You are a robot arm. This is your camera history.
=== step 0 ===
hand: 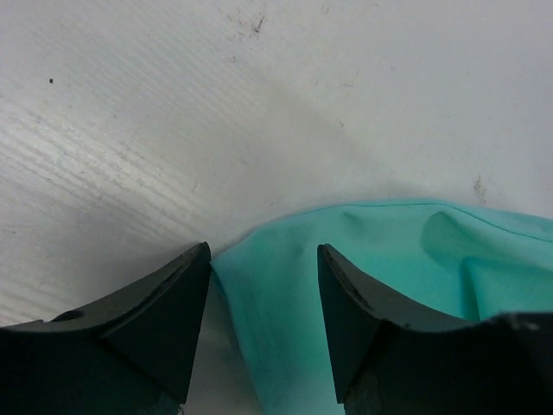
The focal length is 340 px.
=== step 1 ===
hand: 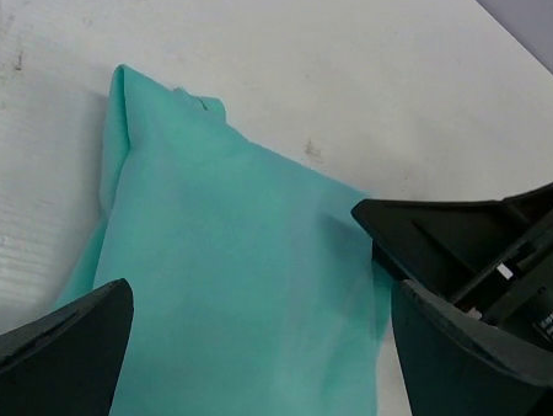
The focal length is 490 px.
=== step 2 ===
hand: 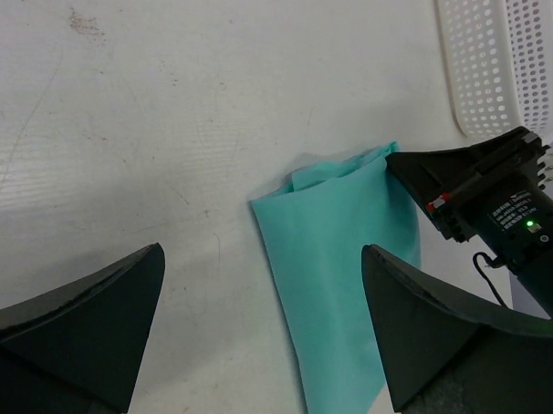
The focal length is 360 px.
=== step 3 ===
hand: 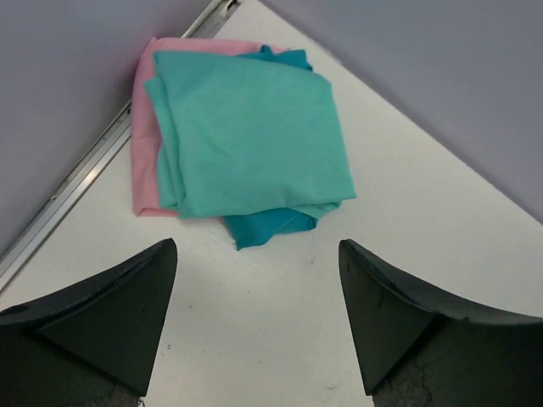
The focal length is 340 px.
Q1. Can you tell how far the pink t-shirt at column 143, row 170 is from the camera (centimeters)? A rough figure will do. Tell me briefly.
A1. Looks like 39 centimetres.

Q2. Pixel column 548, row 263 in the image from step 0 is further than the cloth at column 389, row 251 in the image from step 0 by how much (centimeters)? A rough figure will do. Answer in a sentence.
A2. Pixel column 548, row 263 in the image from step 0 is farther by 3 centimetres.

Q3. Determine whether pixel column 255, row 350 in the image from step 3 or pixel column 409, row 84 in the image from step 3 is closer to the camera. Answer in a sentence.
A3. I'd say pixel column 255, row 350 in the image from step 3.

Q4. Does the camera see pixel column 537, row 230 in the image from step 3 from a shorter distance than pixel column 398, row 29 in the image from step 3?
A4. no

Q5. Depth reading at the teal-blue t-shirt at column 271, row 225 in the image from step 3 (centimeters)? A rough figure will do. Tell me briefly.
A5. Looks like 40 centimetres.

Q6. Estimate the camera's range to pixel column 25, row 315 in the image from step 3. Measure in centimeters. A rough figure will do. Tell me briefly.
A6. Around 7 centimetres.

